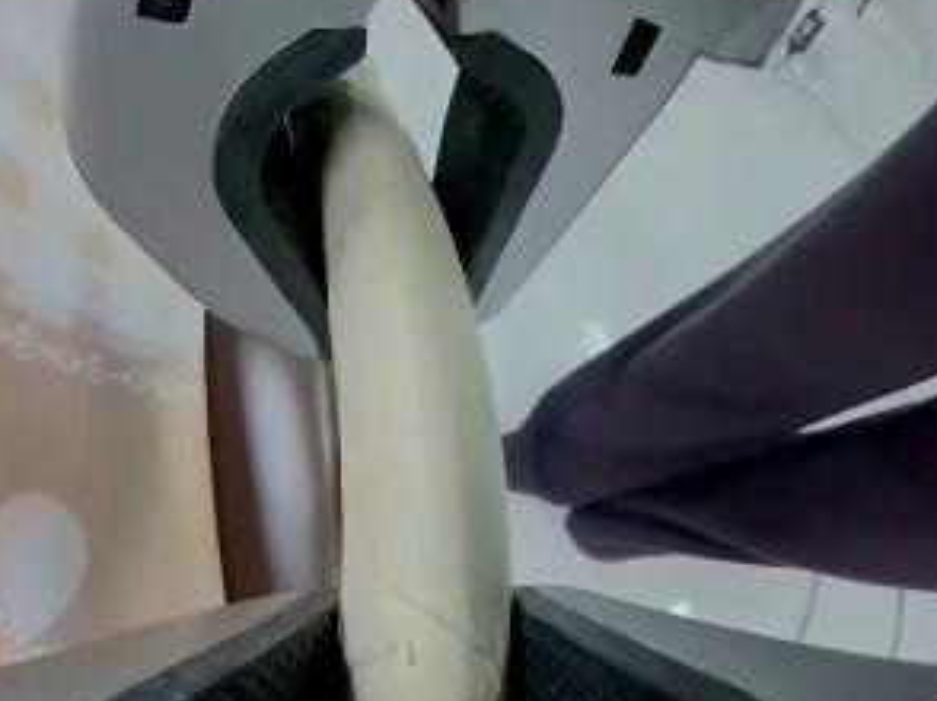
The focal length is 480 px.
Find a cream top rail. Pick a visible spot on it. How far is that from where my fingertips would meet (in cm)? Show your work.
Where the fingertips would meet: pixel (441, 578), depth ≈ 11.0 cm
Cream top rail: pixel (415, 473), depth ≈ 8.0 cm
Ahead = object depth − fingertip depth = 8.0 − 11.0 = -3.0 cm
Right of the fingertips ≈ -0.7 cm
Down from the fingertips ≈ -3.4 cm
Straight-line distance = √(ahead² + right² + down²) = √((-3.0)² + (-0.7)² + (-3.4)²) = 4.6 cm
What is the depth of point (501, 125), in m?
0.090
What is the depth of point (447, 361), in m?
0.089
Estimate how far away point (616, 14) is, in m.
0.065
